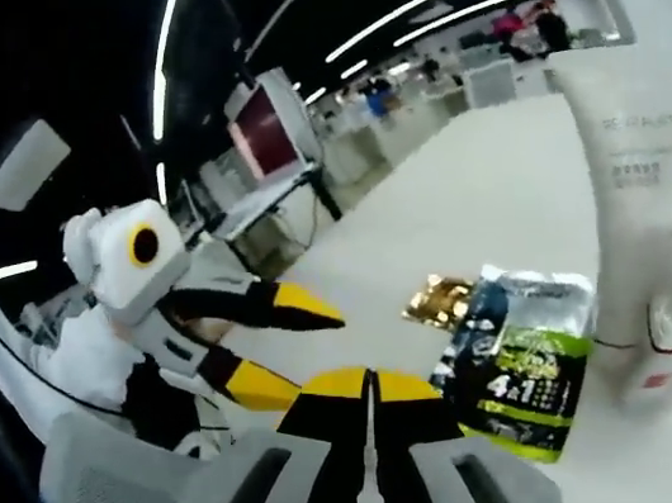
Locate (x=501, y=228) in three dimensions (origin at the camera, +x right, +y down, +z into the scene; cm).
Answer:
(19.6, -2.7, 27.6)

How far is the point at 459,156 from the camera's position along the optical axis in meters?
0.531

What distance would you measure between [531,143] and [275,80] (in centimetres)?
444.2

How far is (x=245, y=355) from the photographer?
36.7 cm

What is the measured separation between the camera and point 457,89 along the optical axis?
1.848m

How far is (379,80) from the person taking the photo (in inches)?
150.69

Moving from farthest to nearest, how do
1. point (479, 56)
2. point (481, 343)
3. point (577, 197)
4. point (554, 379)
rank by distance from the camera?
point (479, 56)
point (577, 197)
point (481, 343)
point (554, 379)

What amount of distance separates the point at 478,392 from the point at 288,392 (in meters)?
0.130

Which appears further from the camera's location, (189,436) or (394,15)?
(394,15)

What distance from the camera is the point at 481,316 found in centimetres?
20.1

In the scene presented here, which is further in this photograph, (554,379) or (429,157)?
(429,157)

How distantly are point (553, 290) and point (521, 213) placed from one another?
13.9 centimetres

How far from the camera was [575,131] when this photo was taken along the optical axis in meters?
0.332

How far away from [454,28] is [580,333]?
4.725 m

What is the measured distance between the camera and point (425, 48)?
3259mm

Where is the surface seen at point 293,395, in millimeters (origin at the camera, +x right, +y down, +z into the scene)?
(-23, 73, 122)

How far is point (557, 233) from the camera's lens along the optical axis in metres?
0.212

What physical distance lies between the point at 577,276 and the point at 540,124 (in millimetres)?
501

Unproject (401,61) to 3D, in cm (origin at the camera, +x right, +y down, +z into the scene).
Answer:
(98.6, -316.2, 354.5)

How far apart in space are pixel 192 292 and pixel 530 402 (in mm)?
247

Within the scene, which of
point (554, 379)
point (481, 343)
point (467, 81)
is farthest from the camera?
point (467, 81)

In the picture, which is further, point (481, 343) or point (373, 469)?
point (481, 343)

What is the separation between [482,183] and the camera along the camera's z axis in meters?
0.384
